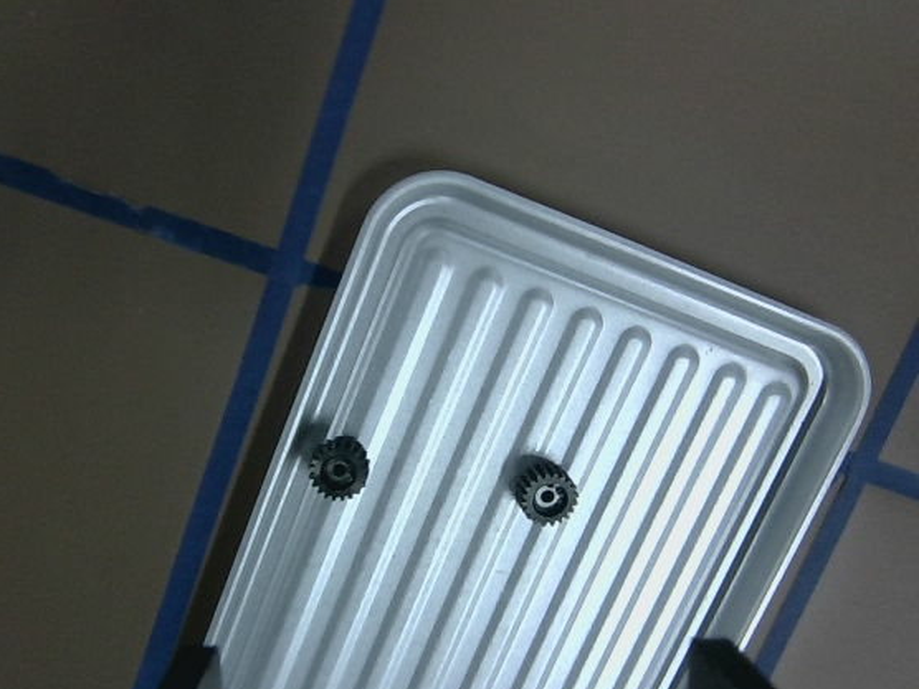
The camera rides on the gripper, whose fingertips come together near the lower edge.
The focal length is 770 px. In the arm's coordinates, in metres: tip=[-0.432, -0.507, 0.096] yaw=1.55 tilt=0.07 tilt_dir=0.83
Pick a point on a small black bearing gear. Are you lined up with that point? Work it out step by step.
Small black bearing gear: at (336, 465)
Where the gripper would land: (411, 502)
Offset right in the image: about -0.025 m
Offset up in the image: about 0.015 m
Image right, in the arm's axes = (cos(yaw), sin(yaw)) = (cos(1.55), sin(1.55)) = (0.021, 1.000)
Image up, in the arm's axes = (-sin(yaw), cos(yaw)) = (-1.000, 0.021)
Move = offset right * image right + offset up * image up = -0.025 * (0.021, 1.000) + 0.015 * (-1.000, 0.021) = (-0.016, -0.025) m
New position = tip + move = (-0.432, -0.507) + (-0.016, -0.025) = (-0.448, -0.532) m
Distance to move = sqrt((-0.016)^2 + (-0.025)^2) = 0.030 m
Lined up (within 0.02 m)? 0.030 >= 0.02, so no
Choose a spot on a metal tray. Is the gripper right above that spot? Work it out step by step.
Metal tray: at (407, 630)
Where the gripper would land: (411, 502)
Offset right in the image: about -0.002 m
Offset up in the image: about -0.049 m
Image right, in the arm's axes = (cos(yaw), sin(yaw)) = (cos(1.55), sin(1.55)) = (0.021, 1.000)
Image up, in the arm's axes = (-sin(yaw), cos(yaw)) = (-1.000, 0.021)
Move = offset right * image right + offset up * image up = -0.002 * (0.021, 1.000) + (-0.049) * (-1.000, 0.021) = (0.049, -0.003) m
New position = tip + move = (-0.432, -0.507) + (0.049, -0.003) = (-0.383, -0.510) m
Distance to move = sqrt(0.049^2 + (-0.003)^2) = 0.049 m
Lined up (within 0.02 m)? 0.049 >= 0.02, so no
